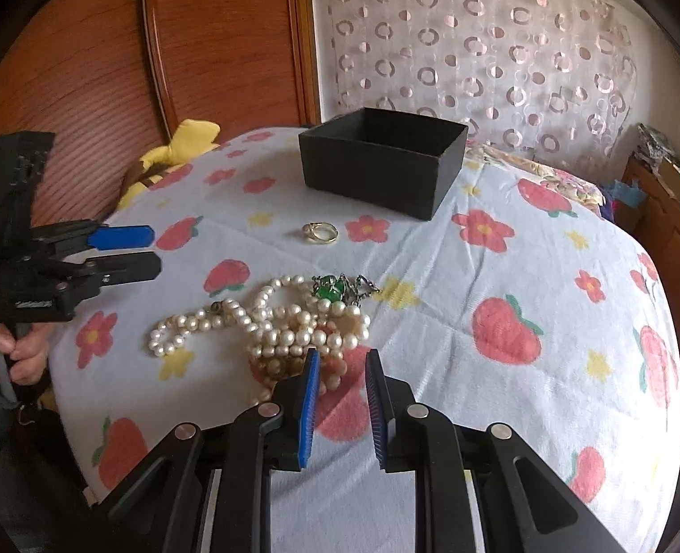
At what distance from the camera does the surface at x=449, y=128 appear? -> 24.7cm
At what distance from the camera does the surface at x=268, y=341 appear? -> 13.0cm
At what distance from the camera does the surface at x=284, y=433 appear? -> 6.9cm
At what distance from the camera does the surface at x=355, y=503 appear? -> 8.5cm
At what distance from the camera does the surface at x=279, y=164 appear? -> 31.0cm
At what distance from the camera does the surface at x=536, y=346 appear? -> 12.8cm
